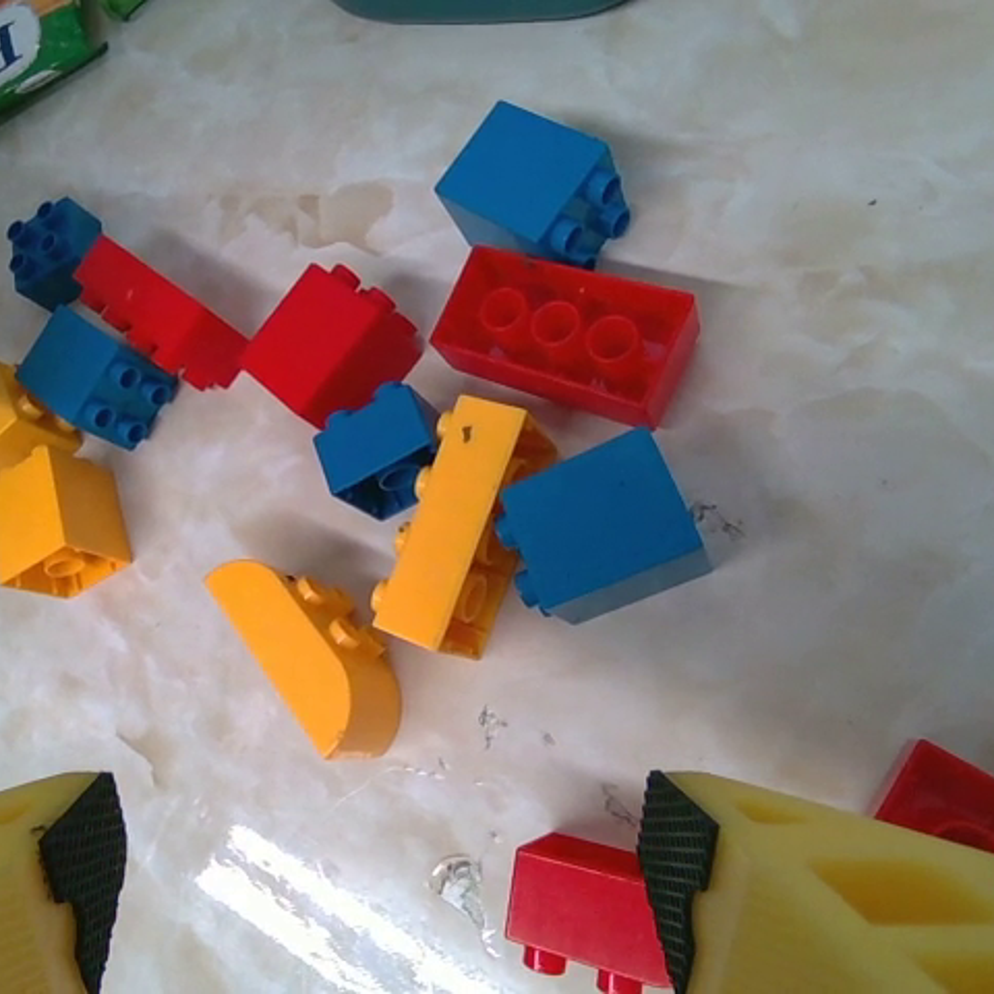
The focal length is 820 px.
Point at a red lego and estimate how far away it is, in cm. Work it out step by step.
Pixel: (597, 342)
Edge pixels: (453, 296), (685, 366)
Size in the image = √((685 − 453)² + (366 − 296)²) = 242 px
Real size ≈ 6.5 cm
Depth = focal length × real size ÷ size in the image = 820 × 6.5 ÷ 242 = 22.0 cm
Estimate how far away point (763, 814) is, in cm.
7.9
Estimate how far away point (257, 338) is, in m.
0.244
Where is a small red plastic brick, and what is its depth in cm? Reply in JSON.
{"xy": [578, 905], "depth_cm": 16.9}
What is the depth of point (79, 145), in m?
0.359
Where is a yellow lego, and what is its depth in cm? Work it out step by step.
Pixel: (326, 663)
Edge pixels: (260, 564), (384, 748)
Size in the image = √((384 − 260)² + (748 − 564)²) = 222 px
Real size ≈ 6.0 cm
Depth = focal length × real size ÷ size in the image = 820 × 6.0 ÷ 222 = 22.2 cm
